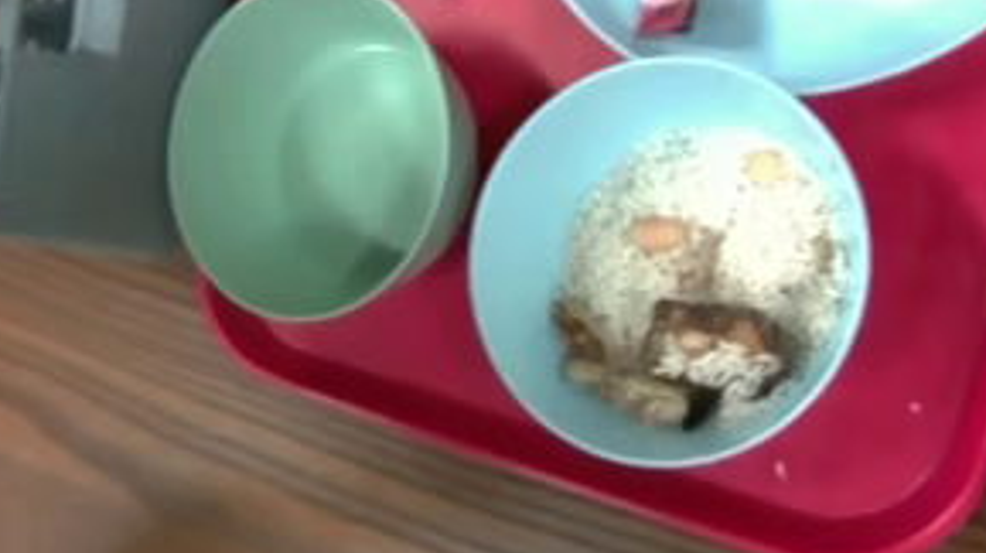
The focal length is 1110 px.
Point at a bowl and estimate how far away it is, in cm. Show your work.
Location: (646, 100)
Edges: (670, 59), (670, 465)
Apparent span = 465 - 59 = 406 px
Real span ~ 12.2 cm
Depth = focal length * real span / apparent span = 1110 * 12.2 / 406 = 33.4 cm
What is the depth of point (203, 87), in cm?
40.9
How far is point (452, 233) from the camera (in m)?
0.39
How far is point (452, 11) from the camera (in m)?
0.41
